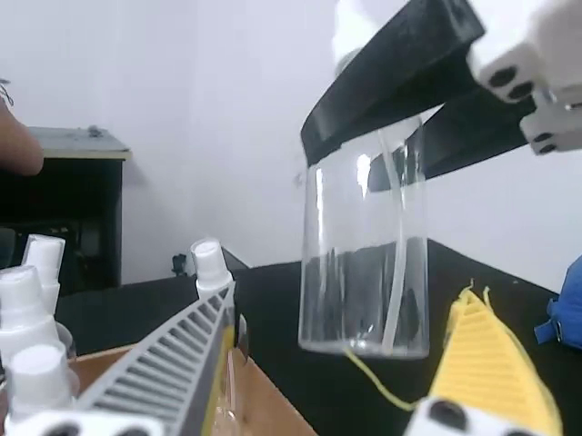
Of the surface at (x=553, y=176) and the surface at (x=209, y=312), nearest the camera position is the surface at (x=209, y=312).
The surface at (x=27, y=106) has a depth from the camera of 151.8 cm.
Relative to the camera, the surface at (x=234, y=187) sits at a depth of 145.8 cm.
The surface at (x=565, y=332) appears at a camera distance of 47.1 cm.
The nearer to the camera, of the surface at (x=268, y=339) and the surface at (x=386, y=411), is the surface at (x=386, y=411).
